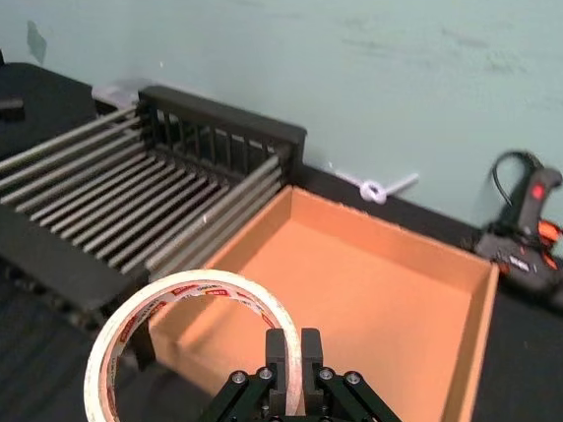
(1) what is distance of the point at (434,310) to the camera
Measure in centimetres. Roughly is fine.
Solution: 32 cm.
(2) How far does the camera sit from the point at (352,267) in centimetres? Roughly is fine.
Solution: 36 cm.
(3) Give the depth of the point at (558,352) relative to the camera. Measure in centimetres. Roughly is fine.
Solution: 30 cm.
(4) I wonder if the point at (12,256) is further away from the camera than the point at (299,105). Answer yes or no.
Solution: No.
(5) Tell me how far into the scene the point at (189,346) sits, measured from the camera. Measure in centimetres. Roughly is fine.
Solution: 29 cm.
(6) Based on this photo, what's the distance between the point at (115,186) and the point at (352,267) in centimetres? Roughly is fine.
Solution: 28 cm.
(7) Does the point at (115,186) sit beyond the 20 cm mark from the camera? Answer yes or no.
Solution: Yes.
